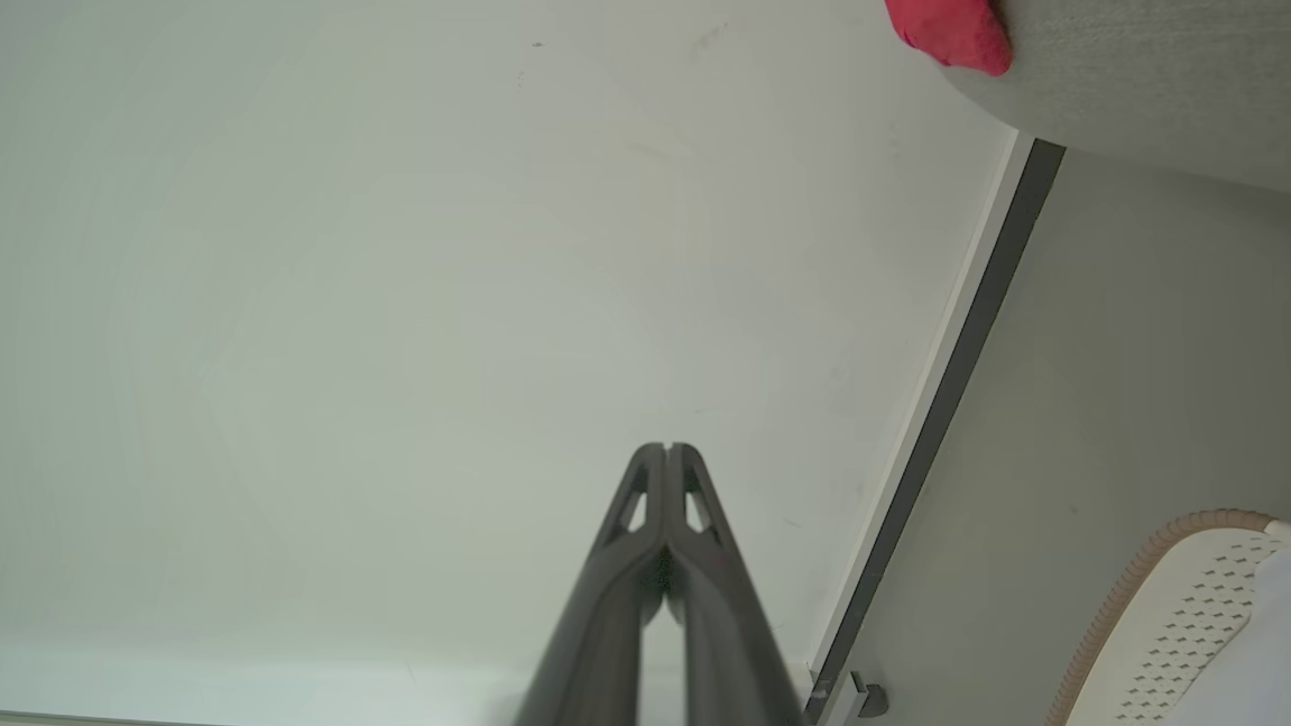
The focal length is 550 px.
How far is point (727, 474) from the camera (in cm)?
83.3
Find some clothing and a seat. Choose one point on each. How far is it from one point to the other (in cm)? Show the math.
Clothing: at (944, 19), depth ≈ 25.9 cm
Seat: at (1191, 80), depth ≈ 19.0 cm
Gap in the image plane ≈ 9.1 cm
Depth gap = 25.9 − 19.0 = 6.9 cm
Distance = √(gap in the image plane² + depth gap²) = √(9.1² + 6.9²) = 11.4 cm
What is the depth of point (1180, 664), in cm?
39.9
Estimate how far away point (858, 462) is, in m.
0.84
